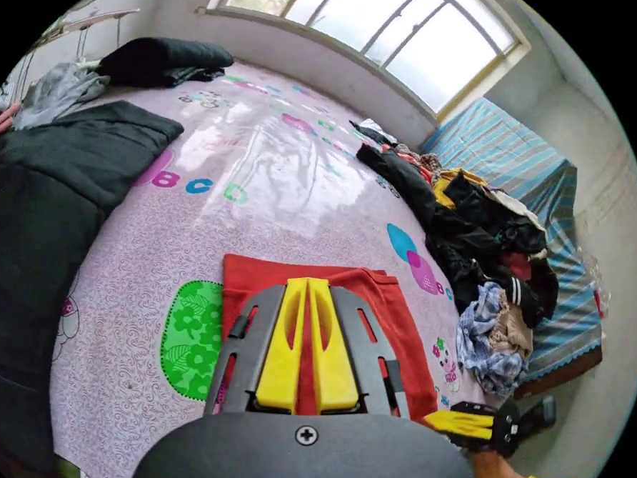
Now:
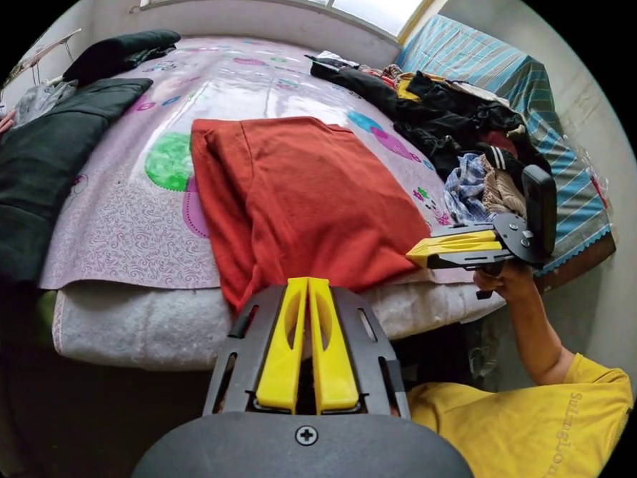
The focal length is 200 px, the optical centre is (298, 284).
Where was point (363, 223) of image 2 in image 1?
hidden
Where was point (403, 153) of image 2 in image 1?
[431, 286]
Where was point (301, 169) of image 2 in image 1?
hidden
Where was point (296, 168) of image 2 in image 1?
hidden
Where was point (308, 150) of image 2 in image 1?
hidden
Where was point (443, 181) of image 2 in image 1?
[459, 314]
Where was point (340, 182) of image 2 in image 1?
hidden
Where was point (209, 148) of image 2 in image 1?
hidden
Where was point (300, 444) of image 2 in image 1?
on the gripper
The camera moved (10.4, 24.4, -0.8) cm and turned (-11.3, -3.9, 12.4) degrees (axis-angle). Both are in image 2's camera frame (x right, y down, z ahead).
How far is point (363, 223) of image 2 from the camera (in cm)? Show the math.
In image 1: hidden, so can't triangulate
Depth by eye ≈ 27.7 cm
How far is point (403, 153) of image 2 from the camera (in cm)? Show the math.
In image 1: (431, 286)
Lens distortion: too large to triangulate
Depth by eye ≈ 54.4 cm
